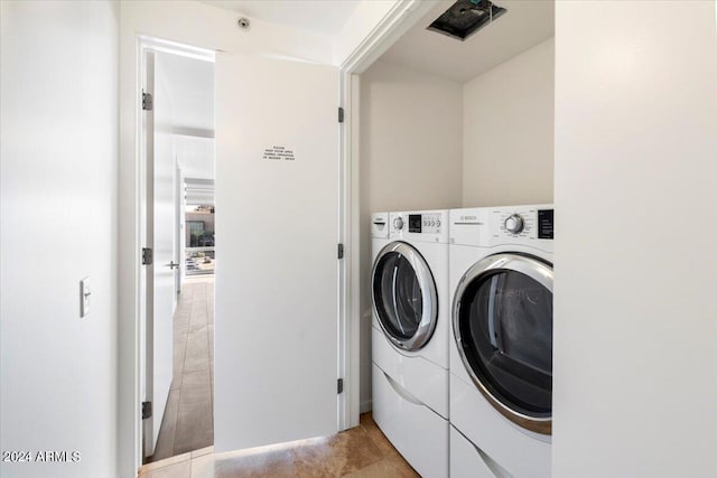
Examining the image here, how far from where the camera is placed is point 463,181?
7.84ft

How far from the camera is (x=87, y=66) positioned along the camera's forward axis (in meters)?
1.01

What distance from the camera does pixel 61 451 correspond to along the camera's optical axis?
79 cm

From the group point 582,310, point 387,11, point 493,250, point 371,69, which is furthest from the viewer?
point 371,69

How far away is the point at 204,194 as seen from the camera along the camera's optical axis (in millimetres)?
8203

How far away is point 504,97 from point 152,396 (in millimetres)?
2779

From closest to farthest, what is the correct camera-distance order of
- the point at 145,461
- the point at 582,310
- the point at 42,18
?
the point at 582,310 < the point at 42,18 < the point at 145,461

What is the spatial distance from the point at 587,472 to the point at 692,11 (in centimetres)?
77

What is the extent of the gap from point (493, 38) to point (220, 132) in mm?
1655

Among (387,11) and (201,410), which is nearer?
(387,11)

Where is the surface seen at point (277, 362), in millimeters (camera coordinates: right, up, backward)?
(-441, -669, -1650)

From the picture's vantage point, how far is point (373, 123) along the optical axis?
2025mm

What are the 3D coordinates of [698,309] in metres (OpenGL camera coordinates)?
(0.48, -0.10, -0.43)

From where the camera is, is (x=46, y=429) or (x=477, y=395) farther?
(x=477, y=395)

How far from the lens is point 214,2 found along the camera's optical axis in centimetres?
153

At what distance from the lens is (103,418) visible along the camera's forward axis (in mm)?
1195

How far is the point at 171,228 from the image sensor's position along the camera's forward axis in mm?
2273

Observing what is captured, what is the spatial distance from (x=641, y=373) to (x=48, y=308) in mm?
1210

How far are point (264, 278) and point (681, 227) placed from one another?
155cm

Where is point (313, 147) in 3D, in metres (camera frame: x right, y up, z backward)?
(-0.26, 0.52, -1.71)

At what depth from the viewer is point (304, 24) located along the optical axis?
1.69m

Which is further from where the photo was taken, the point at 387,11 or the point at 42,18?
the point at 387,11

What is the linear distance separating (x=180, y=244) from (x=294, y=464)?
483 cm
